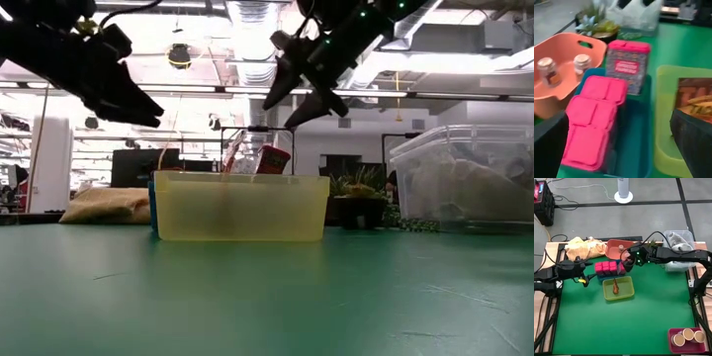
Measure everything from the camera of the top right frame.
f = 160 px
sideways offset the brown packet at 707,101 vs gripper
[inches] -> Right by 4.8 inches
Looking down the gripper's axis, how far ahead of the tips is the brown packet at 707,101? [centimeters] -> 9.3 centimeters
